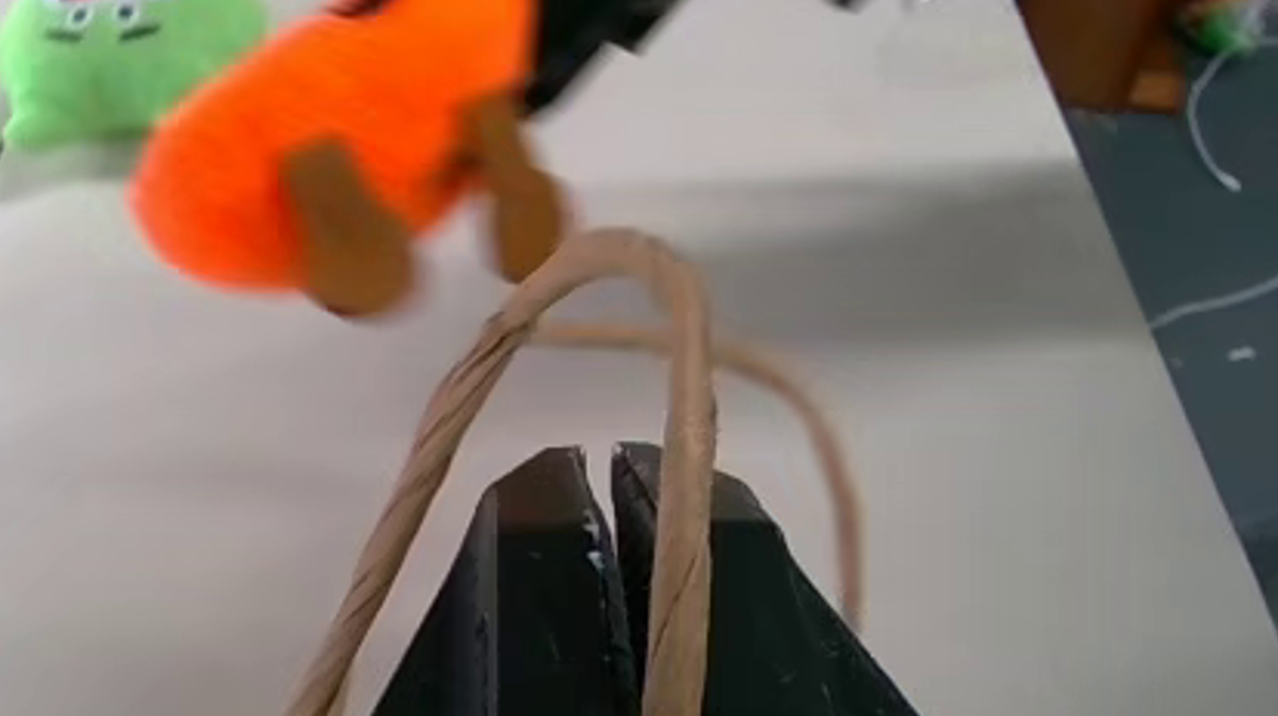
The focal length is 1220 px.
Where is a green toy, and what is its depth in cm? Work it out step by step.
Location: (109, 41)
Endpoints: (2, 76), (264, 15)
Apparent span = sqrt((264 - 2)**2 + (76 - 15)**2) = 269 px
True span ~ 9.5 cm
Depth = focal length * true span / apparent span = 1220 * 9.5 / 269 = 43.1 cm
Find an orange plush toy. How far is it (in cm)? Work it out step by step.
Location: (300, 171)
Endpoints: (133, 190), (518, 100)
Apparent span = sqrt((518 - 133)**2 + (190 - 100)**2) = 395 px
True span ~ 7.3 cm
Depth = focal length * true span / apparent span = 1220 * 7.3 / 395 = 22.5 cm
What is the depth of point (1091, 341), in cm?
36.3
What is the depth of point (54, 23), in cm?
41.6
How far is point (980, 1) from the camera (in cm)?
47.7
